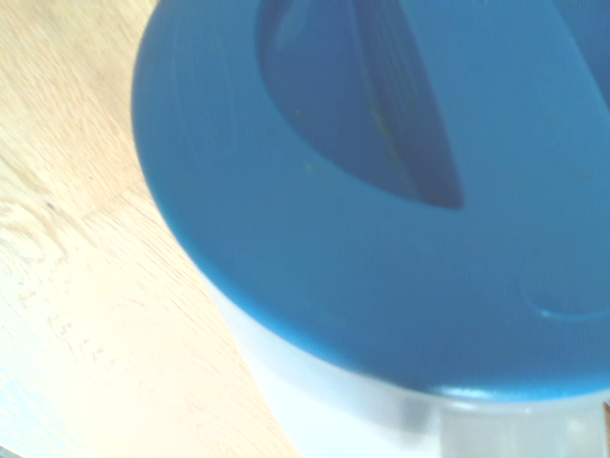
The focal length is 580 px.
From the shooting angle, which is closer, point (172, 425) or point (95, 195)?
point (95, 195)

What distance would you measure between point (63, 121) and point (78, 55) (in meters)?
0.038

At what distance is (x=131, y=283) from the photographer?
39.4 centimetres

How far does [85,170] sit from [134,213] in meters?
0.041

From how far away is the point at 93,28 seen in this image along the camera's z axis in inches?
11.82

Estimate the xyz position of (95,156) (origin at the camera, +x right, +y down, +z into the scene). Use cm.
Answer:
(-12.2, -3.9, 33.7)

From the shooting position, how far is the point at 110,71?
12.38 inches

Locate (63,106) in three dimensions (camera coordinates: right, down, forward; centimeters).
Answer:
(-13.2, -6.4, 31.6)

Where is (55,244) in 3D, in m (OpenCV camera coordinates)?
(-0.155, 0.013, 0.360)

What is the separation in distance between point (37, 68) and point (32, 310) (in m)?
0.163

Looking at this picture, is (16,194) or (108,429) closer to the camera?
(16,194)

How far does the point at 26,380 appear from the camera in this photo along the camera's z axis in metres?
0.410

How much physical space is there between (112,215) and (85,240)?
0.080 feet

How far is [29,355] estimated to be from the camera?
39.9cm

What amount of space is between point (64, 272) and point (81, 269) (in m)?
0.010

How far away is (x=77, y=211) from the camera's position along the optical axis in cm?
35.2

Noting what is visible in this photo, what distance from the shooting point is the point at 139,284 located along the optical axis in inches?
15.64

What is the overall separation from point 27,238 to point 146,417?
0.646 feet

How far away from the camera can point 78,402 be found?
439mm

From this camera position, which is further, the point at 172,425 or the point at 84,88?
the point at 172,425

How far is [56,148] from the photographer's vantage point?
32.7 cm
